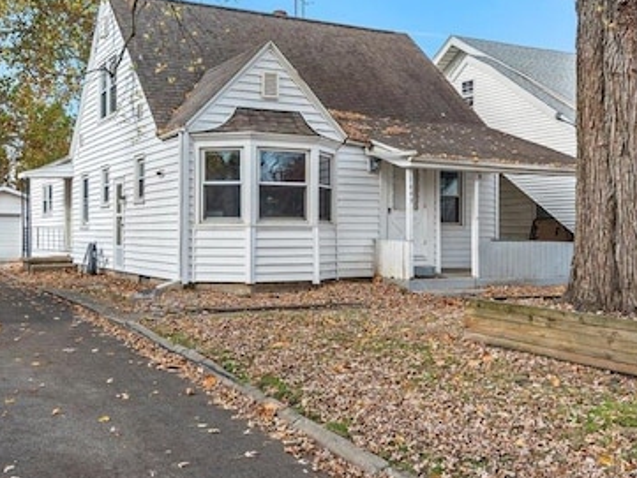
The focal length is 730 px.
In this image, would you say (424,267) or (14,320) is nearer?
(14,320)

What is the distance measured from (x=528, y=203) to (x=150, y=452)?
1630 centimetres

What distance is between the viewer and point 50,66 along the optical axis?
24096 millimetres

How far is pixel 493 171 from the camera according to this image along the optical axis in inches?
599

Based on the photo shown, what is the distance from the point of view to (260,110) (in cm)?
1423

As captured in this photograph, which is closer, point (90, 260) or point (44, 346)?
point (44, 346)

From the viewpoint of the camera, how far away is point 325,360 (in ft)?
24.2

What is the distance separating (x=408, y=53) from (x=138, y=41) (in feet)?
25.2

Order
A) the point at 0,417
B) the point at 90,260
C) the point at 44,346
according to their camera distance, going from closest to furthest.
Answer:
the point at 0,417 < the point at 44,346 < the point at 90,260

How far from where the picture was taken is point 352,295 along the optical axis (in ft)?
43.4

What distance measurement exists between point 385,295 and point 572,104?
9.30 meters

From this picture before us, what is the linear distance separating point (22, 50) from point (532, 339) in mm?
20975

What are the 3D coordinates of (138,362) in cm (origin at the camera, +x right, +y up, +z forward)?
(-192, -131, 783)

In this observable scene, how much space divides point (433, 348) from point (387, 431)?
2863mm

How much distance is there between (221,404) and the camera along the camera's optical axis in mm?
6183

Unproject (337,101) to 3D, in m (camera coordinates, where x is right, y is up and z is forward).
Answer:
(0.45, 3.19, 16.95)

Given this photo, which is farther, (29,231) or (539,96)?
(29,231)

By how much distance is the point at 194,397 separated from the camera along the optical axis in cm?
641

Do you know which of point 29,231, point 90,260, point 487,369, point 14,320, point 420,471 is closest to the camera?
point 420,471

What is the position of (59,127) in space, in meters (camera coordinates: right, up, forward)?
(-10.99, 4.71, 30.83)

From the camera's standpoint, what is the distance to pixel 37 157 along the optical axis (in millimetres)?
34943

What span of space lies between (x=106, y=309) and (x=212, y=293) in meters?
2.51

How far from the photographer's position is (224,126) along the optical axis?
1361cm
